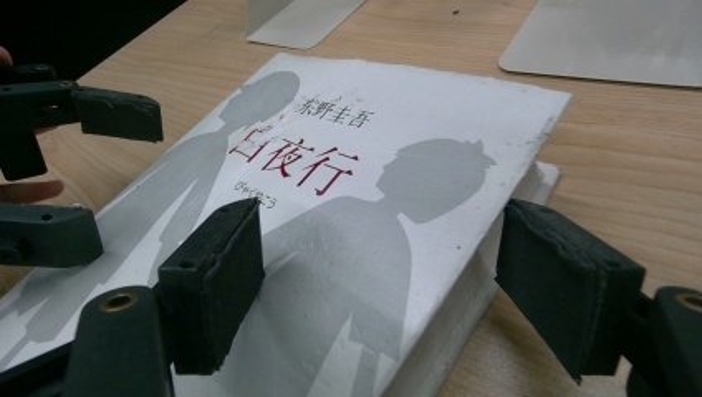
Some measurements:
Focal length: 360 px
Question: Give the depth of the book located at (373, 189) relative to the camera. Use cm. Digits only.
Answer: 10.8

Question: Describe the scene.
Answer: A thick white book with grey silhouettes and red and dark East Asian characters on its cover lies on a light wooden table. Dark gripper fingers reach in from the bottom and left edges, and fingertips show at the far left. Flat pale metal-looking pieces sit on the table in the background.

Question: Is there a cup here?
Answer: No, there's no cup in view.

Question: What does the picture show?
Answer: Dark gripper jaws are positioned around a white book lying on a wooden table.

